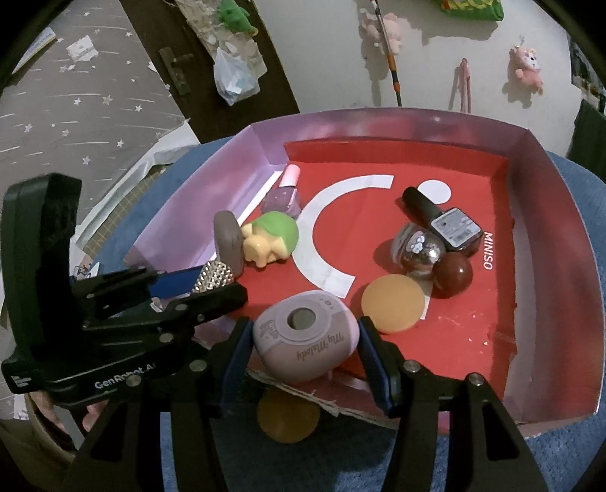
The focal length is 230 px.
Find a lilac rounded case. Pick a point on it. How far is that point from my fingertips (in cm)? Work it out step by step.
Where the fingertips would meet: at (305, 326), depth ≈ 12.9 cm
Lilac rounded case: at (305, 342), depth ≈ 9.8 cm
Ahead = object depth - fingertip depth = 9.8 - 12.9 = -3.1 cm
Right of the fingertips ≈ -0.1 cm
Down from the fingertips ≈ -0.1 cm
Straight-line distance = sqrt(ahead^2 + right^2 + down^2) = sqrt((-3.1)^2 + (-0.1)^2 + (-0.1)^2) = 3.1 cm
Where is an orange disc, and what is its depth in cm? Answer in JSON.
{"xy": [392, 309], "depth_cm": 12.4}
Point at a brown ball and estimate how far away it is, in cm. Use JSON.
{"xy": [452, 274], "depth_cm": 11.7}
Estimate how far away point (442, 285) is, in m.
0.123
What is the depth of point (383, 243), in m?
0.173
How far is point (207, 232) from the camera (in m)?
0.240
